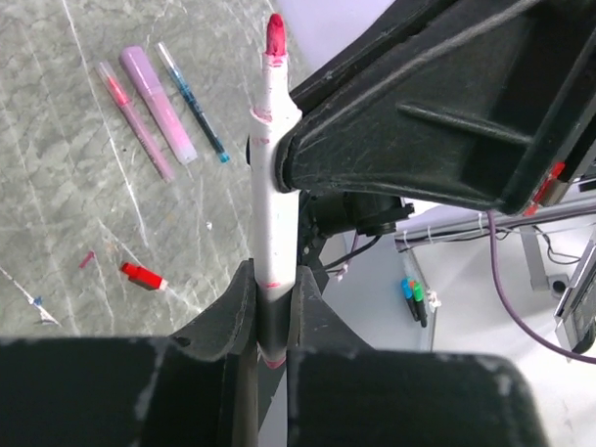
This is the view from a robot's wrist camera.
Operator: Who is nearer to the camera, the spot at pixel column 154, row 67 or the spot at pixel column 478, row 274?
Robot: The spot at pixel column 154, row 67.
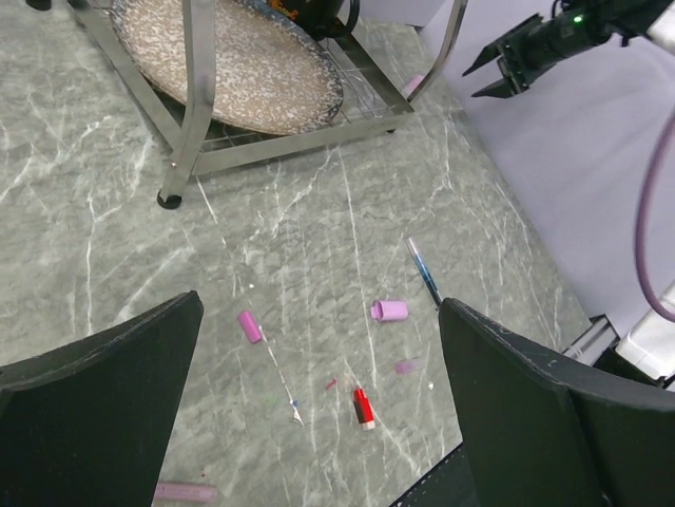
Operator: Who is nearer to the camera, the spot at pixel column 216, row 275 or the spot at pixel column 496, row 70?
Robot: The spot at pixel column 216, row 275.
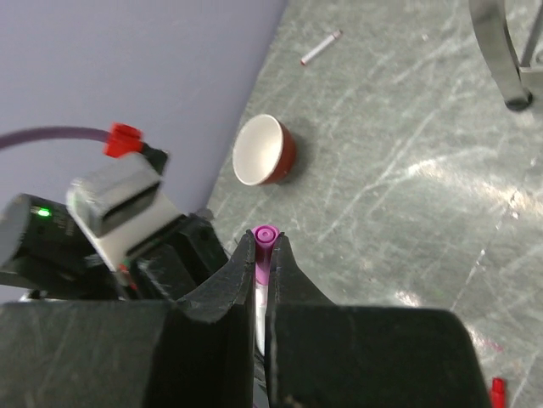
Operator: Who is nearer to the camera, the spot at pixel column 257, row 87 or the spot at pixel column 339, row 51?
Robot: The spot at pixel column 339, row 51.
